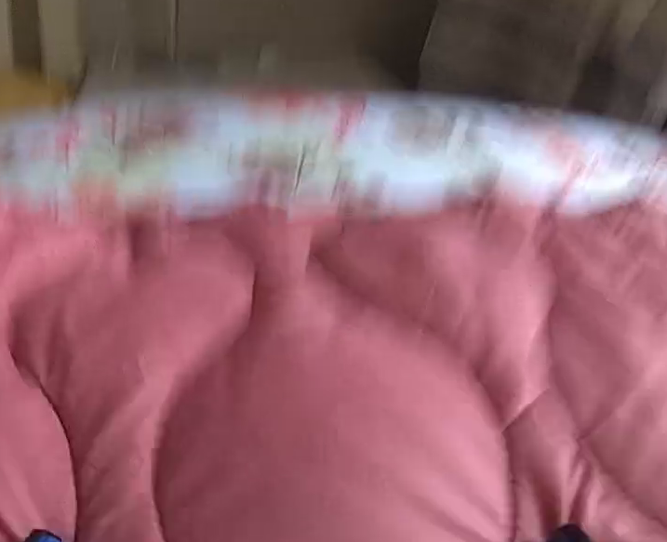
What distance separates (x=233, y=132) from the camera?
0.38 m

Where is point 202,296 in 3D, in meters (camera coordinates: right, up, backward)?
(-0.035, -0.006, -0.151)

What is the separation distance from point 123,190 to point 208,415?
0.23 meters

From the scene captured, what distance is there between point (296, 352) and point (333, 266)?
0.04m

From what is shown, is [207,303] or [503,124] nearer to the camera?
[207,303]

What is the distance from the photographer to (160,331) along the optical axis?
13.8 centimetres

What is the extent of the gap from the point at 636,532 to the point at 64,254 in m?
0.18

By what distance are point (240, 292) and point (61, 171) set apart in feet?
0.76

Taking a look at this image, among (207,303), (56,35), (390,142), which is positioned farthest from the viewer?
(56,35)

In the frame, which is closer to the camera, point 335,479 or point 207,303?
point 335,479

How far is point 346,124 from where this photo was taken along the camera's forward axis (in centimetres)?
41.2

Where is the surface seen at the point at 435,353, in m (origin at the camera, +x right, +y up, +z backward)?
(0.025, -0.020, -0.137)

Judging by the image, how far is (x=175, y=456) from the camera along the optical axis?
4.38 inches

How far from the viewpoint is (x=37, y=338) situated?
0.450ft

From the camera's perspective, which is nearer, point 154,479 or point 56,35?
point 154,479

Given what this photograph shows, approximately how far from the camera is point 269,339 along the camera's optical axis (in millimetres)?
137

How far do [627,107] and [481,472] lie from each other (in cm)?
68.7

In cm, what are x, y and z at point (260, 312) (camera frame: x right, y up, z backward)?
(-1.9, -1.0, -14.5)

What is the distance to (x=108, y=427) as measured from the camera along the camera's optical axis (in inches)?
4.59

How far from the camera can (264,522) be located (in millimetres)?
99

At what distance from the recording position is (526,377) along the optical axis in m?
0.13

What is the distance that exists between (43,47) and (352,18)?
0.58 meters

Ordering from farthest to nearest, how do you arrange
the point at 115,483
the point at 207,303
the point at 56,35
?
the point at 56,35 → the point at 207,303 → the point at 115,483
